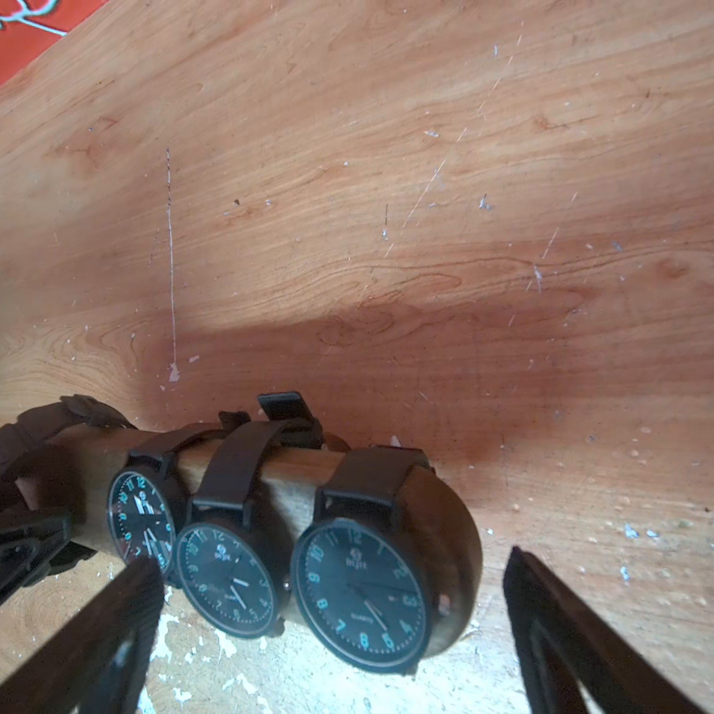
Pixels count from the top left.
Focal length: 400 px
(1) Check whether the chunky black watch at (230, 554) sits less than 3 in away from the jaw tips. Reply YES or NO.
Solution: YES
